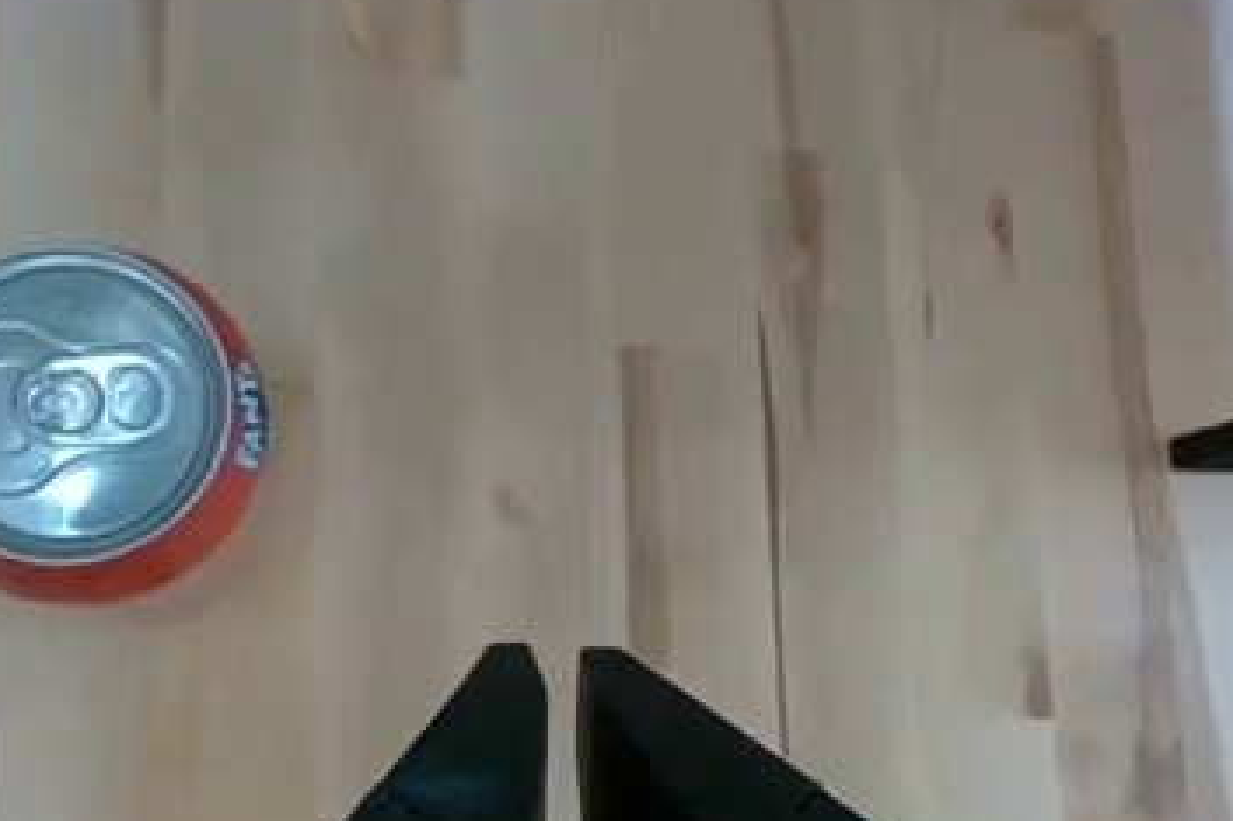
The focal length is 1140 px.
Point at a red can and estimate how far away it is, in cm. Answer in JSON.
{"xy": [82, 420], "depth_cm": 18.6}
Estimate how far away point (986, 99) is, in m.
0.363
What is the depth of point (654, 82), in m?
0.345
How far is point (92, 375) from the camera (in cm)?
18.7
